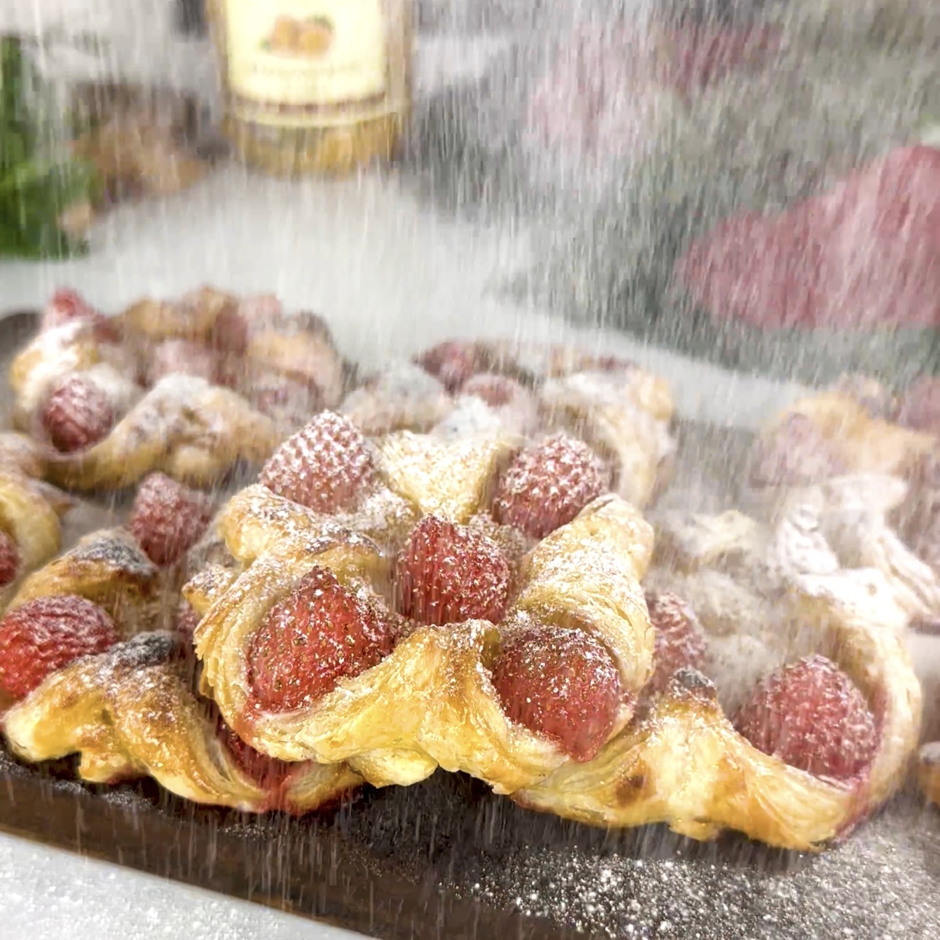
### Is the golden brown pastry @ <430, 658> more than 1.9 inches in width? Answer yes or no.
yes

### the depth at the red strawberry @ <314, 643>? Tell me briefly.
I'd estimate 12.0 inches.

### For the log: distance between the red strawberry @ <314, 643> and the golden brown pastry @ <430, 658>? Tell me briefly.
Roughly 1.0 inches.

